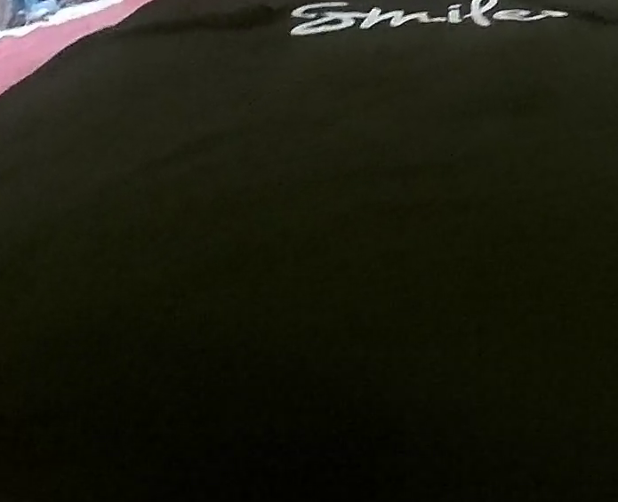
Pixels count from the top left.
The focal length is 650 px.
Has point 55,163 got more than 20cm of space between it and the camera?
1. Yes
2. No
1.

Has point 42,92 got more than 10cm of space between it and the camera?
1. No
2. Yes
2.

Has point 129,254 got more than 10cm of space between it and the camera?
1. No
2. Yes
2.

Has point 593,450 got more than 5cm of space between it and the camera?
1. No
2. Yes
2.

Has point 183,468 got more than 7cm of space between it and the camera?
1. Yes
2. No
1.

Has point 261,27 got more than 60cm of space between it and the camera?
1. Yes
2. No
2.

